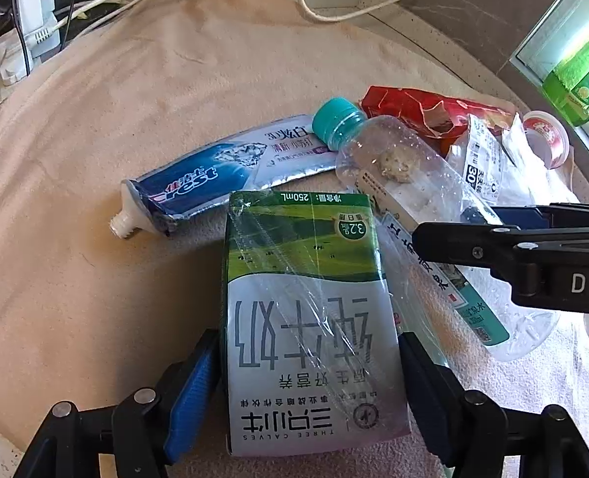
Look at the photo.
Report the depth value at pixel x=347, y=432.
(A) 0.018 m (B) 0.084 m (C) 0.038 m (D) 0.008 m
B
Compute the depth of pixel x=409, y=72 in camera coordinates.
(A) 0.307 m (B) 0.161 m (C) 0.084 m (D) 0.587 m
A
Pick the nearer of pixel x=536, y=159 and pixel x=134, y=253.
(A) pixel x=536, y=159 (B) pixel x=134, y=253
B
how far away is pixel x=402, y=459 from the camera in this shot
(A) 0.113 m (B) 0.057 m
A
